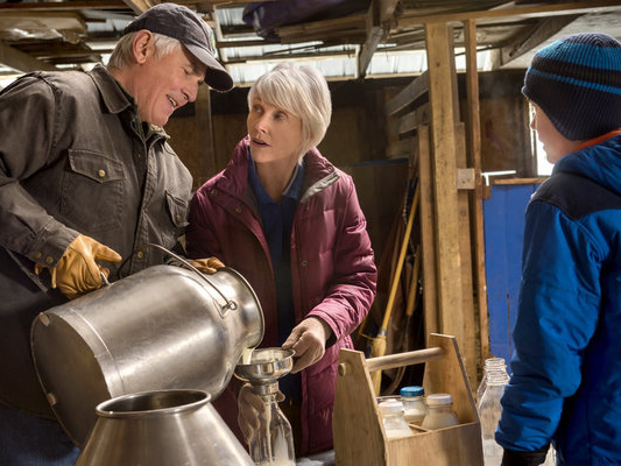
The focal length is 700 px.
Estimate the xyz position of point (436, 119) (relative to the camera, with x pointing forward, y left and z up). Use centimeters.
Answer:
(452, -81, 73)

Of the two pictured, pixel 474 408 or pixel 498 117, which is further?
pixel 498 117

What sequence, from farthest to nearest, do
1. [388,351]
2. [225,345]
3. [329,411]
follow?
1. [388,351]
2. [329,411]
3. [225,345]

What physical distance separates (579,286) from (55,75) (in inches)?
52.6

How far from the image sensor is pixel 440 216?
457cm

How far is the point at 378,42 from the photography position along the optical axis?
16.2 ft

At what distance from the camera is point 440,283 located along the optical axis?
4.62m

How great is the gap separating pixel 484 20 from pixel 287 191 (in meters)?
3.26

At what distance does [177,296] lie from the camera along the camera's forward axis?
56.7 inches

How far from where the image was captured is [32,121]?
163 cm

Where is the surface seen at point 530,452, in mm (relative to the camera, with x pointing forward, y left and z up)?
(1496, -471, -470)

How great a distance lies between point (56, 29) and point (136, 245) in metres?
3.65

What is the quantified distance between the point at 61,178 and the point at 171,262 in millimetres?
392

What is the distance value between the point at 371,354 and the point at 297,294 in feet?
9.18

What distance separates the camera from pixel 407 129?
18.9ft

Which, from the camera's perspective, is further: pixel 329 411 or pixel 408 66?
pixel 408 66

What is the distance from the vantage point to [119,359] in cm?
129

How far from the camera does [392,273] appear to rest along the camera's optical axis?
5.47 meters

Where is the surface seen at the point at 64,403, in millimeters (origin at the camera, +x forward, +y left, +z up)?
(1430, 501, -348)

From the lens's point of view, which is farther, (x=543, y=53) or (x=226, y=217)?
(x=226, y=217)

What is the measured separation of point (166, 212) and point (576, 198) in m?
1.11

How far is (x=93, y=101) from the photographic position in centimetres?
179

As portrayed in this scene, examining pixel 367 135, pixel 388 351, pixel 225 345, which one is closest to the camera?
pixel 225 345
